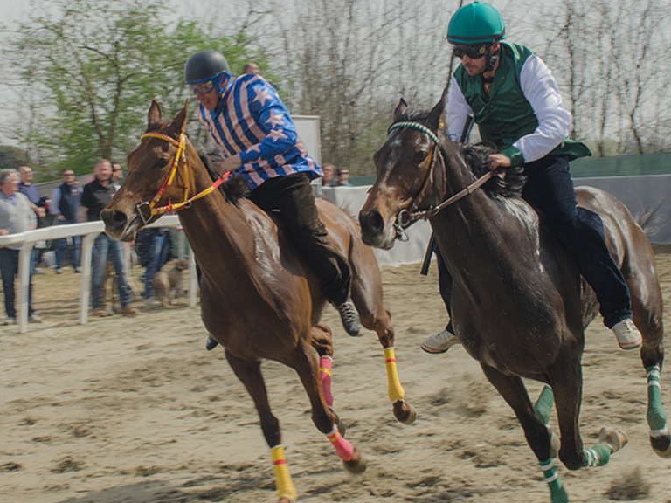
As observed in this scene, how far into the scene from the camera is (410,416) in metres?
5.37

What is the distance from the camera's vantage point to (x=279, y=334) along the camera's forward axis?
4454 millimetres

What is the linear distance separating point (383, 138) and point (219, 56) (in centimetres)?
1826

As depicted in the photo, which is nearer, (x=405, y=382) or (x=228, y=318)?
(x=228, y=318)

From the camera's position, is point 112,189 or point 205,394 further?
point 112,189

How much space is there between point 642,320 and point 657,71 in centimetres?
1850

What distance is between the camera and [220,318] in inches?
178

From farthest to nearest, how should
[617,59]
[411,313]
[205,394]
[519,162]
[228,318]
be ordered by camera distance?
1. [617,59]
2. [411,313]
3. [205,394]
4. [228,318]
5. [519,162]

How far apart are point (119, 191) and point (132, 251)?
947cm

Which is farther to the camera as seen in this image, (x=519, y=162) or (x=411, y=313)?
(x=411, y=313)

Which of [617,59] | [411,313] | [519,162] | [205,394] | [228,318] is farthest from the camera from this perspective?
[617,59]

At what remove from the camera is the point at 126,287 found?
10742mm

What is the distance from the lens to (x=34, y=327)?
974 centimetres

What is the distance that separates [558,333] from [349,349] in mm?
4611

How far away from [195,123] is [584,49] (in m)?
11.4

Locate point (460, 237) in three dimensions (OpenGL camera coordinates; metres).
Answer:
(0.59, 0.07, -3.66)

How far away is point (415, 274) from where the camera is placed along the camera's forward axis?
13.7m

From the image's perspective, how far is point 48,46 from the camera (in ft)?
58.7

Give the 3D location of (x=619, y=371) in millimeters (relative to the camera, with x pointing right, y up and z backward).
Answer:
(2413, -1017, -6632)

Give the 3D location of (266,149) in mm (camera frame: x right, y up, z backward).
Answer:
(-438, 641, -4760)

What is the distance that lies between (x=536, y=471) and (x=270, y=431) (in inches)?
61.9

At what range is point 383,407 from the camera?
6060mm

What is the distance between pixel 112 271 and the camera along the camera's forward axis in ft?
37.6
